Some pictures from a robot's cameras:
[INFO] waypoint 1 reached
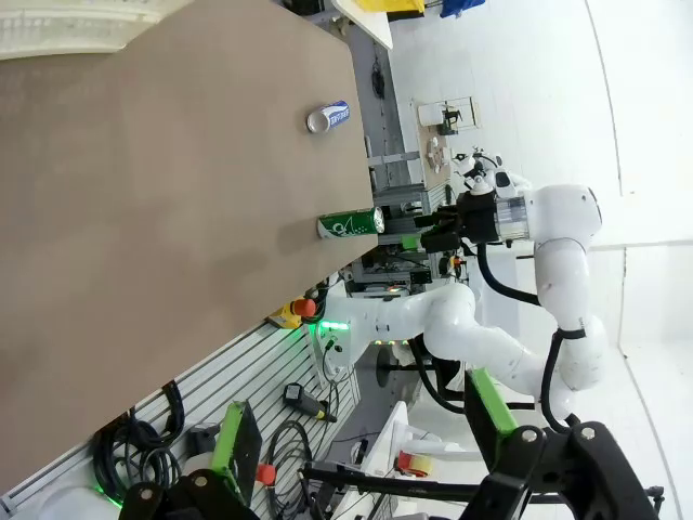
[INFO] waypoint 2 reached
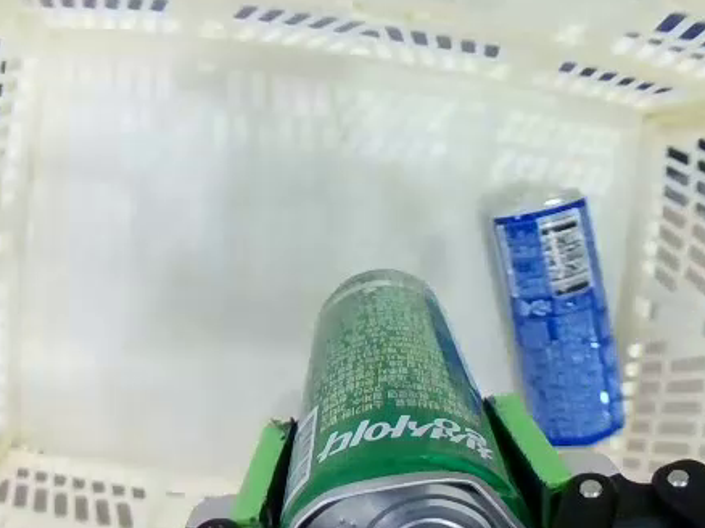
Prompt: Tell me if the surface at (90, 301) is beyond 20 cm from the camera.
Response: yes

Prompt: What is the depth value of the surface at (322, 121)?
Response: about 30 cm

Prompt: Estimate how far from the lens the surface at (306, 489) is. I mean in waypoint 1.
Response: about 81 cm

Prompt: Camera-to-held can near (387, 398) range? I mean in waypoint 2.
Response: about 12 cm

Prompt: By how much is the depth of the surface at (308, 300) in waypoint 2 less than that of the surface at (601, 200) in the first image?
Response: 330 cm

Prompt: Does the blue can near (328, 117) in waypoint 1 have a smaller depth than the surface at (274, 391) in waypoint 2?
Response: no

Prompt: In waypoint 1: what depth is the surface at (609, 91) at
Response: about 316 cm

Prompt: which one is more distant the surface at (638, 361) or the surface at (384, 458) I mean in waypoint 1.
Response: the surface at (638, 361)

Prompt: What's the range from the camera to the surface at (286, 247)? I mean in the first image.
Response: about 68 cm

